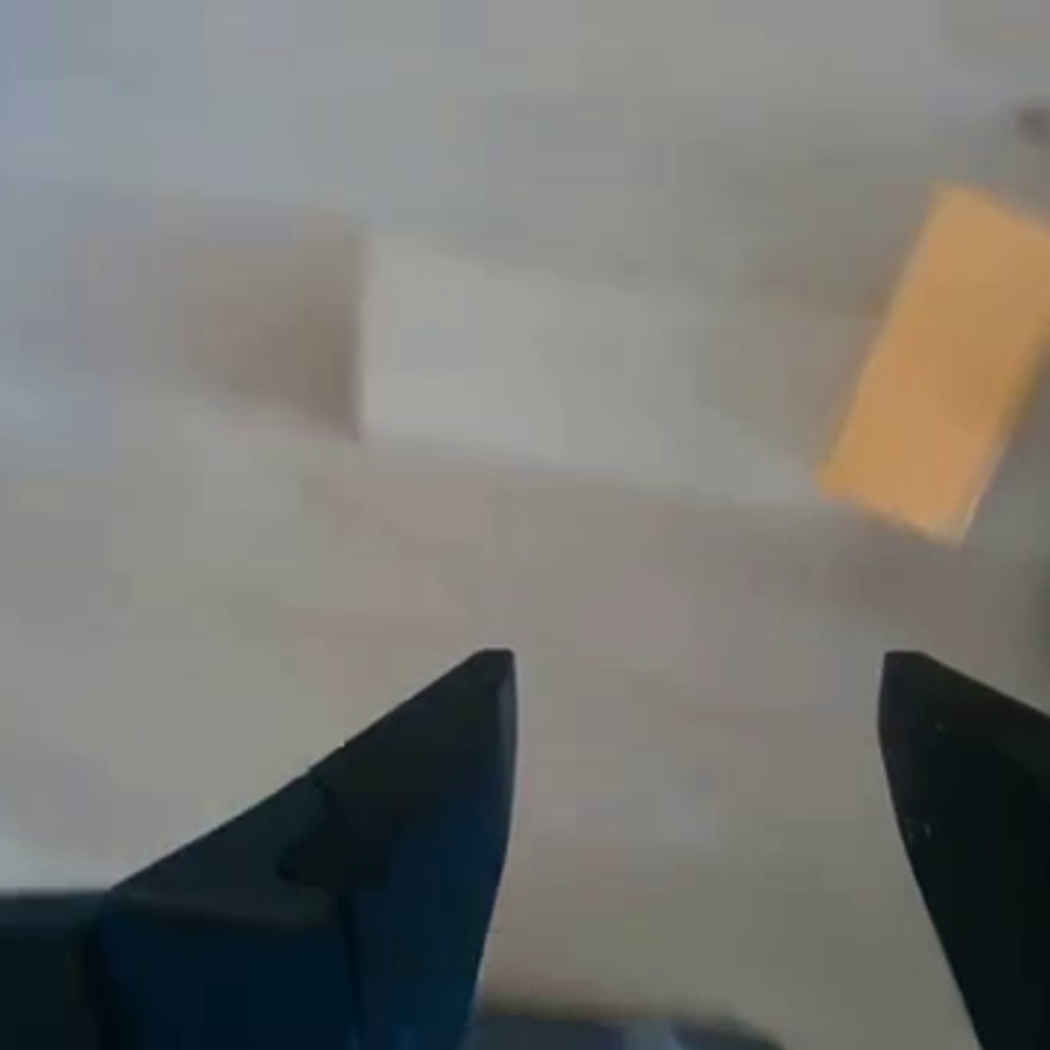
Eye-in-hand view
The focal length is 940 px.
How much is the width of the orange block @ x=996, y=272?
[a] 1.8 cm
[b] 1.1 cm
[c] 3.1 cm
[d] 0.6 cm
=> [c] 3.1 cm
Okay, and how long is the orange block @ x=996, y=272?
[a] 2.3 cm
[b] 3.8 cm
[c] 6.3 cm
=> [c] 6.3 cm
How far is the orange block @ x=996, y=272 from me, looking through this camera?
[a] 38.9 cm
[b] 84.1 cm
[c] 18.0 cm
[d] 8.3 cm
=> [c] 18.0 cm
